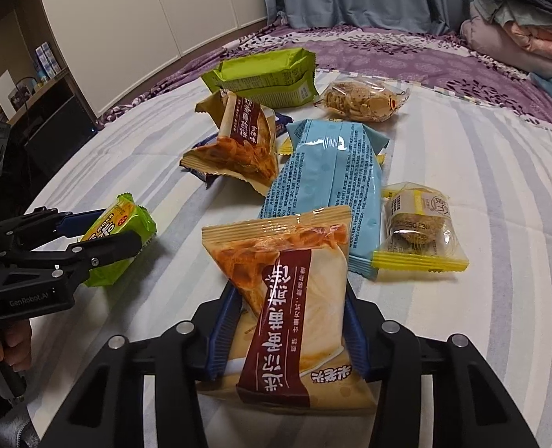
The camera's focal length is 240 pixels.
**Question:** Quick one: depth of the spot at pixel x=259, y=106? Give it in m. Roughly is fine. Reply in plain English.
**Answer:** The spot at pixel x=259, y=106 sits 0.20 m from the camera.

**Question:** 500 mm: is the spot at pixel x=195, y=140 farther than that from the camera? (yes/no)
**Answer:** no

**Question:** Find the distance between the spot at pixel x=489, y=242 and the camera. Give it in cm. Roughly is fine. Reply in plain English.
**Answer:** Relative to the camera, the spot at pixel x=489, y=242 sits at a depth of 12 cm.

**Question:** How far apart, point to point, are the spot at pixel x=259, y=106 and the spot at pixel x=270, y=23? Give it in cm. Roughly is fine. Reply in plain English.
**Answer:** The 3D distance between the spot at pixel x=259, y=106 and the spot at pixel x=270, y=23 comes to 141 cm.

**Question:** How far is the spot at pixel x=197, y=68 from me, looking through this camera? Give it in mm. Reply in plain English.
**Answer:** The spot at pixel x=197, y=68 sits 839 mm from the camera.

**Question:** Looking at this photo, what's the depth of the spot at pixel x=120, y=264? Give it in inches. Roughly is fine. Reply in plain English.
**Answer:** The spot at pixel x=120, y=264 is at a depth of 6 in.

